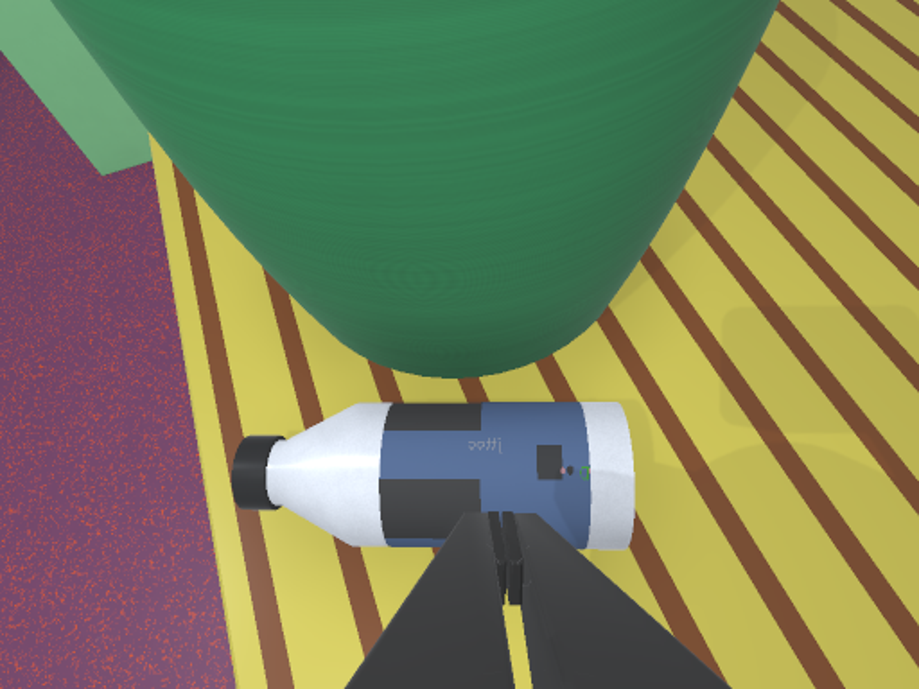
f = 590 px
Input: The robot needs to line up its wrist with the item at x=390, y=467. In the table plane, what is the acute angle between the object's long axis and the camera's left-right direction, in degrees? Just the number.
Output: 2
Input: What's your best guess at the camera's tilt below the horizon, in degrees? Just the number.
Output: 60
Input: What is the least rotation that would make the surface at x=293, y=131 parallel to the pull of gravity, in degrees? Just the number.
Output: 3
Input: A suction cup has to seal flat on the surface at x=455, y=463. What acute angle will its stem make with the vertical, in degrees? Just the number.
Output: 10
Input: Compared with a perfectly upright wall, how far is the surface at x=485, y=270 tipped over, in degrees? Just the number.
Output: 7
